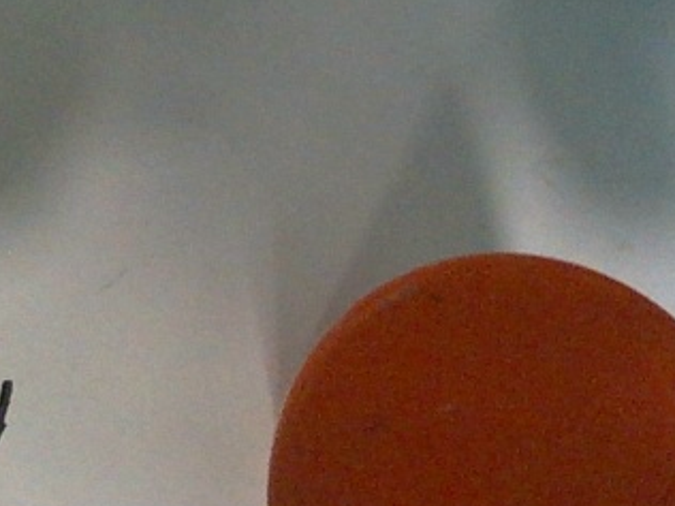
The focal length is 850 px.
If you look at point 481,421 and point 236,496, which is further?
point 236,496

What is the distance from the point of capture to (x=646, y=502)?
79 mm

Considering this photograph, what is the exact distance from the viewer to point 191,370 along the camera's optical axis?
0.501ft

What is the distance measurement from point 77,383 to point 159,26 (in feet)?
0.23

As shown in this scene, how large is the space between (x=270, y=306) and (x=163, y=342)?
0.02 metres

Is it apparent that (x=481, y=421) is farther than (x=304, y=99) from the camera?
No

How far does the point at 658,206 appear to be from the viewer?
0.544 ft

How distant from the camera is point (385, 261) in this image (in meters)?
0.16

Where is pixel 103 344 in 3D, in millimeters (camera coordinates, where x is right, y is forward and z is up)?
(-42, 152, -17)

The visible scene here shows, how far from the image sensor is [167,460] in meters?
0.15

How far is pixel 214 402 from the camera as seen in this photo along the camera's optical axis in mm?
153

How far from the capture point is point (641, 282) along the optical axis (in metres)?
0.16

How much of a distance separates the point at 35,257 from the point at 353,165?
0.06 meters

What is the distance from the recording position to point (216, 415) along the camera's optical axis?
152mm

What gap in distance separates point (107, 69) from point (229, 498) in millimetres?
82

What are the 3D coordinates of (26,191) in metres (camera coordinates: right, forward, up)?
(-0.058, 0.154, 0.011)

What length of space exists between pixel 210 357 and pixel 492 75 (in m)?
0.07

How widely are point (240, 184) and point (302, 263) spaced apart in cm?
1.9

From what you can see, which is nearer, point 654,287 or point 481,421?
point 481,421

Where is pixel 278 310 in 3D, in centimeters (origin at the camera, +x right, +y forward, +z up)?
(-1.1, 15.6, -1.0)

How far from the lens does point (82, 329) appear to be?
15.2 centimetres
